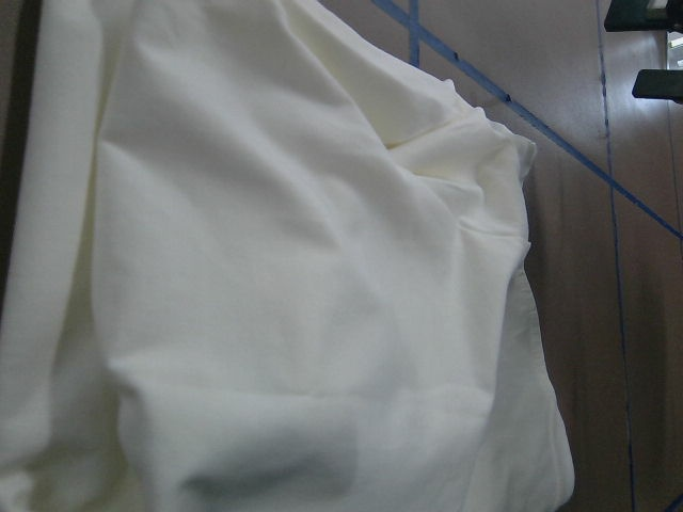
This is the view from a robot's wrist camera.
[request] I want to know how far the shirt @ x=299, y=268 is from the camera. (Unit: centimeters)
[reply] Approximately 17.4 centimeters.
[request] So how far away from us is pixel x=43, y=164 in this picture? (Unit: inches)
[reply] Maybe 5.7 inches.
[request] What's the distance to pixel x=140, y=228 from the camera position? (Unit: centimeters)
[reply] Roughly 15.1 centimeters.
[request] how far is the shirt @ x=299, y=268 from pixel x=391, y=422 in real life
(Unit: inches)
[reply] My estimate is 2.7 inches.
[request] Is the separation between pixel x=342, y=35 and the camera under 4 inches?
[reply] no
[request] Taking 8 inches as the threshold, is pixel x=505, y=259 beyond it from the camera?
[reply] yes
